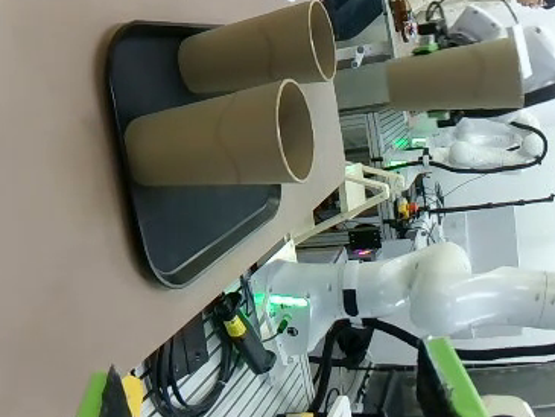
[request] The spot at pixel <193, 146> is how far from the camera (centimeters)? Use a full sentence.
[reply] The distance between the lens and the spot at pixel <193, 146> is 43.1 centimeters.
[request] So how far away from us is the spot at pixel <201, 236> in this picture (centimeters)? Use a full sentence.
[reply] The range from the camera to the spot at pixel <201, 236> is 60.3 centimeters.
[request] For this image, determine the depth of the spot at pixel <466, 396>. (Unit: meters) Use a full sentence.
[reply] Relative to the camera, the spot at pixel <466, 396> sits at a depth of 0.112 meters.
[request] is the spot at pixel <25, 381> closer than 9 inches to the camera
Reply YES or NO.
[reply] NO
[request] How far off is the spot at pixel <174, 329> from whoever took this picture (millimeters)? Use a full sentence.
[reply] The spot at pixel <174, 329> lies at roughly 531 millimeters from the camera.
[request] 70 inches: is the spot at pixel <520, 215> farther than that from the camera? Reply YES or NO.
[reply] YES
